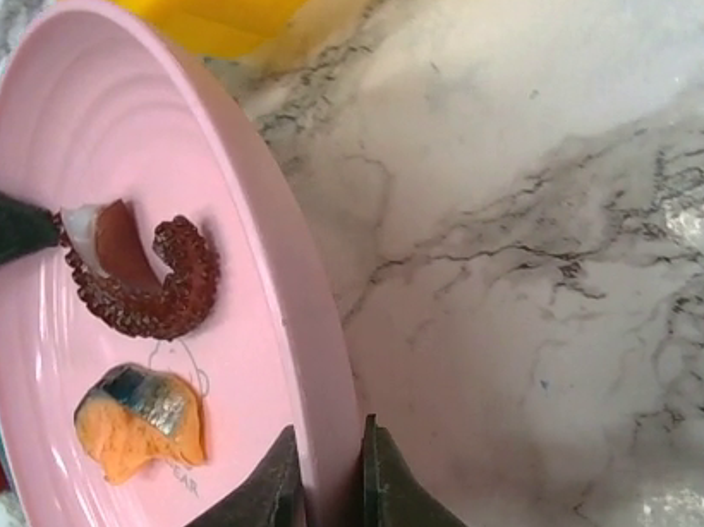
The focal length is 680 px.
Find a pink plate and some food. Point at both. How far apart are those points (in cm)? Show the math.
Pink plate: pixel (109, 112), depth ≈ 18.8 cm
Food: pixel (139, 416), depth ≈ 19.8 cm
Gap across the image ≈ 8.6 cm
Depth gap = 19.8 - 18.8 = 1.0 cm
Total distance = √(gap across the image² + depth gap²) = √(8.6² + 1.0²) = 8.7 cm
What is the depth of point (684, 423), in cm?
16.6
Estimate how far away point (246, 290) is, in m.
0.16
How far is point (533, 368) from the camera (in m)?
0.19
